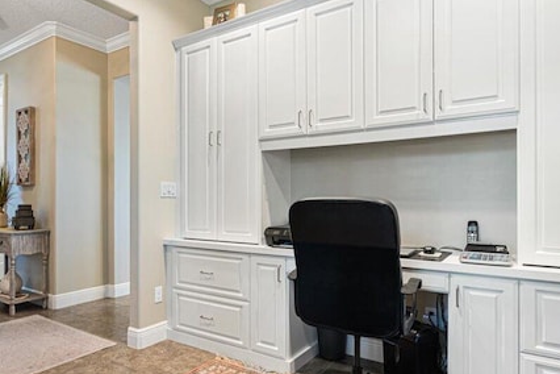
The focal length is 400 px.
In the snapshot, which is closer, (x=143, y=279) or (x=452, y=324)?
(x=452, y=324)

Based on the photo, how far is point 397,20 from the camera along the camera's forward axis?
94.7 inches

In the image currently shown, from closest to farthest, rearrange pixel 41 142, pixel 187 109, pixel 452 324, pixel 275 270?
pixel 452 324, pixel 275 270, pixel 187 109, pixel 41 142

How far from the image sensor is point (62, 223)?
13.3ft

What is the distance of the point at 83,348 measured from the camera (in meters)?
2.88

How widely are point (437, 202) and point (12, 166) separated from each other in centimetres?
451

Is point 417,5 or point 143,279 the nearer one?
point 417,5

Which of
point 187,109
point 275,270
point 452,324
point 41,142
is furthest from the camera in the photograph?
point 41,142

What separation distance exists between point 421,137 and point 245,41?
1.44 metres

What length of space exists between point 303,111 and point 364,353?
1.76m

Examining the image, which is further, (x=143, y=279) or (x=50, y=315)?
(x=50, y=315)

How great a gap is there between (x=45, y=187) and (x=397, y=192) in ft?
11.7

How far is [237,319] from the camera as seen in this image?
279 cm

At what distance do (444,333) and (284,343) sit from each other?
3.25 ft

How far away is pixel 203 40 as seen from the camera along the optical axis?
3.14m

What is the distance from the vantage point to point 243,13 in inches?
124

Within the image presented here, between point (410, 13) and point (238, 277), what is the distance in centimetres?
196

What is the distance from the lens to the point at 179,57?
3259 millimetres

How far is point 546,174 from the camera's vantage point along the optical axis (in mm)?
2000

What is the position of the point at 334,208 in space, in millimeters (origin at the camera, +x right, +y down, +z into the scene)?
(235, 98, 1812)

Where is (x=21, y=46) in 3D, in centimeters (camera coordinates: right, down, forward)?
(-296, -160, 433)

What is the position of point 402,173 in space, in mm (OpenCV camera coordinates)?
(811, -90, 2775)

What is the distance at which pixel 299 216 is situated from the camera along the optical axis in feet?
6.27
